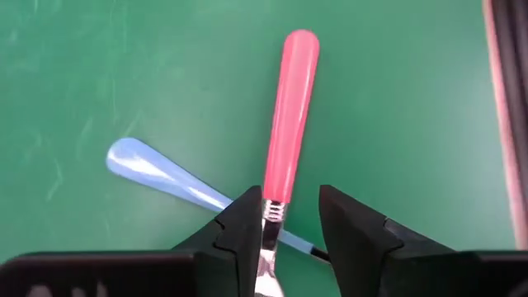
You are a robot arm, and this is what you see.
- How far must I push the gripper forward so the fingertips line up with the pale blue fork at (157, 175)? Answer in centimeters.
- Around 2.7 cm to go.
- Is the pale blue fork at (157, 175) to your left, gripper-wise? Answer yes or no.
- yes
